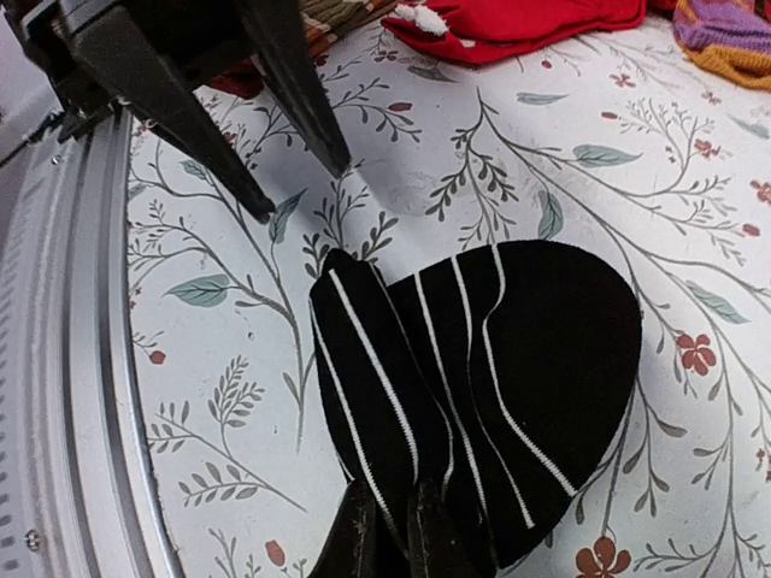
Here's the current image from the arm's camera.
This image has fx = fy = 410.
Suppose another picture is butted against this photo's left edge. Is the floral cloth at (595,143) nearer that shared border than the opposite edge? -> no
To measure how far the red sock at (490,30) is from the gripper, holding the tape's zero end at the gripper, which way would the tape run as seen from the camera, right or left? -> right
